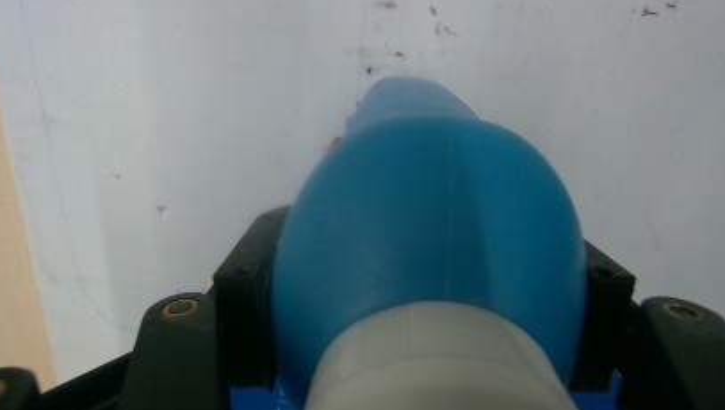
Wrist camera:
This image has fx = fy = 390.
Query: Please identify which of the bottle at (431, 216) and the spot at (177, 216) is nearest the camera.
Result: The bottle at (431, 216).
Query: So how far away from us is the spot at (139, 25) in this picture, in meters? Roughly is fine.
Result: 0.20 m.
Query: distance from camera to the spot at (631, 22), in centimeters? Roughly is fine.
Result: 20 cm.
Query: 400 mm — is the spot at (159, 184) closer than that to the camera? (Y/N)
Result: Y.
